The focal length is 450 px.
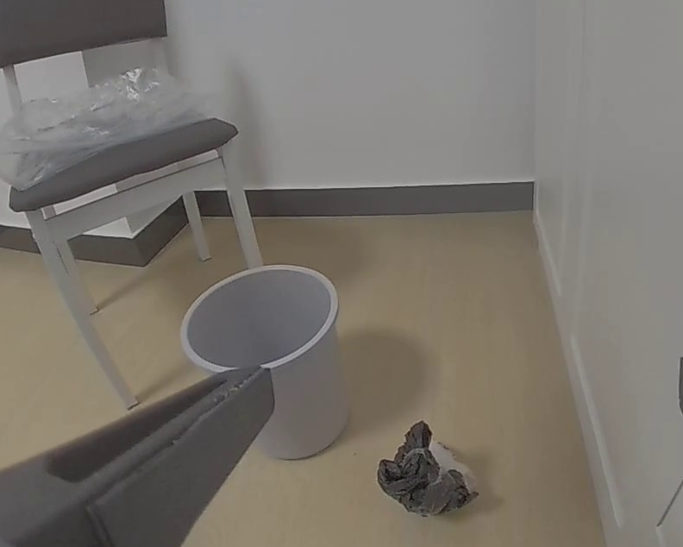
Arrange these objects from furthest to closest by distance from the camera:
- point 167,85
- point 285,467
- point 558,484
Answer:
point 167,85 > point 285,467 > point 558,484

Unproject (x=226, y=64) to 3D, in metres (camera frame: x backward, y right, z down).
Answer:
(-1.168, -0.345, -0.555)

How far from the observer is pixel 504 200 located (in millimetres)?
1203

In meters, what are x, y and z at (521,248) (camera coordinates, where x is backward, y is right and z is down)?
(-1.071, 0.449, -0.052)

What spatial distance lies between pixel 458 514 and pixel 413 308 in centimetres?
45.7

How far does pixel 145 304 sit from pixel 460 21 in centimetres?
105.3

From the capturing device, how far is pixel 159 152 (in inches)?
28.10

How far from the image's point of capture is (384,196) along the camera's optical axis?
1288mm

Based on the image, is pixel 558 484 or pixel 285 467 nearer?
pixel 558 484

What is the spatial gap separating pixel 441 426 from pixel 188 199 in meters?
0.847

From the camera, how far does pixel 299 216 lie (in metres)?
1.396

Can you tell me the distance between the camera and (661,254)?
27.8 centimetres

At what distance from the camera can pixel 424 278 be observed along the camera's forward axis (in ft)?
3.447

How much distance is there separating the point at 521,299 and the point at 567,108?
48.8cm

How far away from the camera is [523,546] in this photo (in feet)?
1.791

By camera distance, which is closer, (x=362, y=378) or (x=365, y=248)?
(x=362, y=378)

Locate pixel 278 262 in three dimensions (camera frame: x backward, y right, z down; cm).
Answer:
(-120.8, -16.3, -2.5)

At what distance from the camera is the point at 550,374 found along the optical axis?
755mm

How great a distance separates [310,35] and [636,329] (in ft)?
3.404

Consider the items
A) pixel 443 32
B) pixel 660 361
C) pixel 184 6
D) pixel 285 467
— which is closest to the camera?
pixel 660 361

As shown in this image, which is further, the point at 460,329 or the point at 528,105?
the point at 528,105

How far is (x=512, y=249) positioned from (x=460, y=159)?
294mm

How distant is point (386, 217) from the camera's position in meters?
1.310
